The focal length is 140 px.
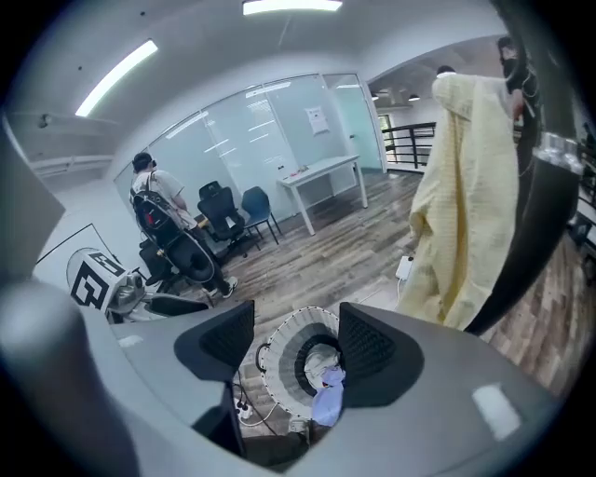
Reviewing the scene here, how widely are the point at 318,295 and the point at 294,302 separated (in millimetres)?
209

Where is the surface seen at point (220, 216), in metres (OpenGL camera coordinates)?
(-1.045, 0.233, -1.766)

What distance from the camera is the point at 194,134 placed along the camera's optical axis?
1.624m

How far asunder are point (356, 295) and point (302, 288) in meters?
0.463

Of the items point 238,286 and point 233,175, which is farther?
point 233,175

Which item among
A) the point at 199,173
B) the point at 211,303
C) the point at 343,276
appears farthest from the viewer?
the point at 199,173

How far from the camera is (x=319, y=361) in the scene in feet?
2.011

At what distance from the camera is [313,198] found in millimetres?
2597

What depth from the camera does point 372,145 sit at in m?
2.574

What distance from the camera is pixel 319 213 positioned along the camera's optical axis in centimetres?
225.8

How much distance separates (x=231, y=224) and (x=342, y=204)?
1741 millimetres

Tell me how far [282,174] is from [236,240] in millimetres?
1335

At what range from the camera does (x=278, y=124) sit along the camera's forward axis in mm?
1930

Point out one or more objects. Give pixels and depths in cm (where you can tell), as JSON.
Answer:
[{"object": "yellow garment", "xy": [466, 206]}, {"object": "basket", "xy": [281, 359], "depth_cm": 54.0}, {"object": "lavender garment", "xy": [328, 403]}]

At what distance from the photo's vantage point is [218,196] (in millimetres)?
1662

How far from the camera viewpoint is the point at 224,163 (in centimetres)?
196.5

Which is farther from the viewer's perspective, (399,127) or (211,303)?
(399,127)

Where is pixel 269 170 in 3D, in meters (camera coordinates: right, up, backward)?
(-0.460, 1.051, -2.212)
